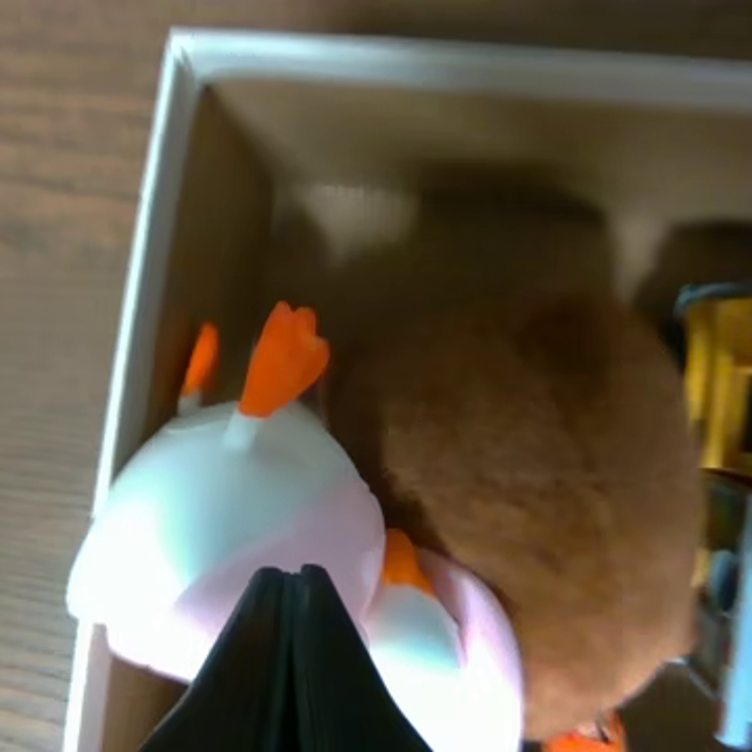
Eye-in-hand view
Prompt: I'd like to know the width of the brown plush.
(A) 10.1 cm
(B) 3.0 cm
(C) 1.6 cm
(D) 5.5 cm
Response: D

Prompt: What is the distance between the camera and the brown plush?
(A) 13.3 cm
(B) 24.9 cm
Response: A

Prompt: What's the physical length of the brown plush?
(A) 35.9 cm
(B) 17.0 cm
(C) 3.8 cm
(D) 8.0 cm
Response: D

